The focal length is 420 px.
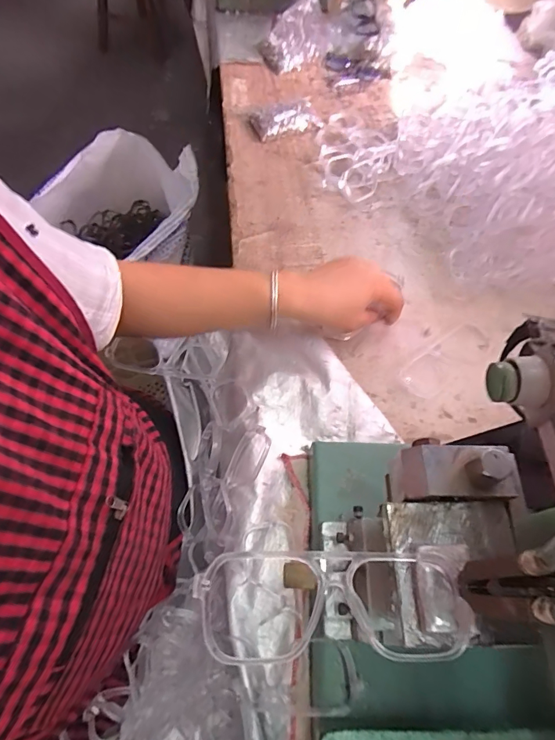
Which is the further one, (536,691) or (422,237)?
(422,237)

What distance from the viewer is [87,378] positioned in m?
0.292

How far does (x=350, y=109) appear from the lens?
0.752 metres

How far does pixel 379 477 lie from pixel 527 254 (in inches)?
14.86

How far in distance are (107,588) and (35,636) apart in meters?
0.063

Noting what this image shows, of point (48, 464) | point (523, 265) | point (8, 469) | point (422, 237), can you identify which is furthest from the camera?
point (422, 237)

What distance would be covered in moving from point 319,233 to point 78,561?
529mm

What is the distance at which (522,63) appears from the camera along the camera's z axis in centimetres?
80.0

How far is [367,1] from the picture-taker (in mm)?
835

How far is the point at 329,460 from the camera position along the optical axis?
1.351 ft

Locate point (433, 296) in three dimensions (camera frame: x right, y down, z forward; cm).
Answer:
(21.5, -10.1, 57.4)

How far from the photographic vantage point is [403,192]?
66.1 centimetres

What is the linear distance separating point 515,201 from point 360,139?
28.3 centimetres

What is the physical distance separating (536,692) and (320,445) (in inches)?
10.18

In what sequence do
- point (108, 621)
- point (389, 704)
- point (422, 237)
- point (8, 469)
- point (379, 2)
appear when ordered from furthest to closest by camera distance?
point (379, 2) → point (422, 237) → point (389, 704) → point (108, 621) → point (8, 469)

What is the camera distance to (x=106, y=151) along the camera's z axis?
0.944m

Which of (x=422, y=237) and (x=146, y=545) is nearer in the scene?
(x=146, y=545)

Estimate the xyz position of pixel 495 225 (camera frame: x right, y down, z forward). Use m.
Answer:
(0.291, -0.193, 0.556)

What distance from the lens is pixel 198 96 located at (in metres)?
1.976

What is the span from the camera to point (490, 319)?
1.794 feet

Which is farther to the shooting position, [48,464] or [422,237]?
[422,237]

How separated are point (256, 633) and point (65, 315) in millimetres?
316

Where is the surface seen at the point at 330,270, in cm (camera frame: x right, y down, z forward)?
(5.7, -10.8, 45.3)
